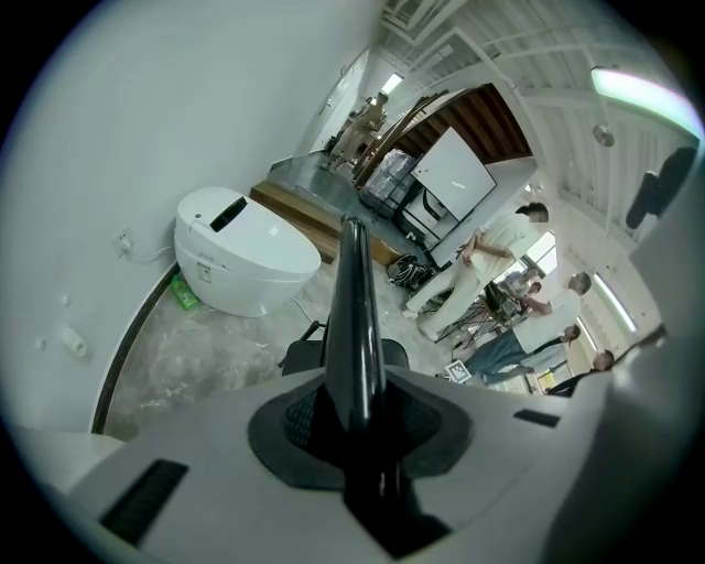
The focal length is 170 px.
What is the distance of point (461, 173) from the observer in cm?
194.0

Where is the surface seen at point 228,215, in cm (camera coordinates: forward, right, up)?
(54.3, -50.9, 28.0)

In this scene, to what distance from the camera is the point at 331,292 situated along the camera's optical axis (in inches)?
54.60

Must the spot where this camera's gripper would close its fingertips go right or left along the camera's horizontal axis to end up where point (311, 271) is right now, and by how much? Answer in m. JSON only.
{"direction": "left", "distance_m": 0.211}

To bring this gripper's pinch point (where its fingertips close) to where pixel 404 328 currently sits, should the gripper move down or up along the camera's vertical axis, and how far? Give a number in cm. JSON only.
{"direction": "down", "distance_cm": 41.0}

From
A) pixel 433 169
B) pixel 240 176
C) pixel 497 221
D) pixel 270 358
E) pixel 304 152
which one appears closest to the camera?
pixel 270 358

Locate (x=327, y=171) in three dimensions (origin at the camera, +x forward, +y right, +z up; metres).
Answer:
(2.918, -0.558, 2.271)

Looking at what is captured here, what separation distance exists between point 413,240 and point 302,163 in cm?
237.7

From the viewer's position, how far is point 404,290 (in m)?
2.224

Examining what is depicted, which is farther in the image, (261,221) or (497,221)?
(497,221)

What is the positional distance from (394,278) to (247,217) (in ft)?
5.780

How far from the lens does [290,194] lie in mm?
1624

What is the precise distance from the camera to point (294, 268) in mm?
675

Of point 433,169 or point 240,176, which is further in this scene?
point 433,169

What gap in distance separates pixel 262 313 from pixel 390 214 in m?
2.671

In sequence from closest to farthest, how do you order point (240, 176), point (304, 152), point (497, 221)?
point (240, 176), point (497, 221), point (304, 152)

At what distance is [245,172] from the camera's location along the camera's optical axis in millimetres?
1040

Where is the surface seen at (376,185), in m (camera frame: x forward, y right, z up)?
(2.539, 0.342, 1.670)

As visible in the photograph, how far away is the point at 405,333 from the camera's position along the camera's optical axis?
165.4 centimetres

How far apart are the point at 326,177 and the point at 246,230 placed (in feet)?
8.283

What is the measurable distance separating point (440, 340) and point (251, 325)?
1.950 m

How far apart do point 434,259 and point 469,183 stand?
4.529 ft

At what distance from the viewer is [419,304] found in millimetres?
1723

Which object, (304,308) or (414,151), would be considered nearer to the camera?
(304,308)

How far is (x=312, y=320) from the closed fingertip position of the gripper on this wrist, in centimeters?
105.1

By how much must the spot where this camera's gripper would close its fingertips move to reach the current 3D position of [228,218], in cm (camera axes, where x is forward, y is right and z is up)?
(43.3, -51.4, 31.8)

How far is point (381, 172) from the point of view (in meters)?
2.452
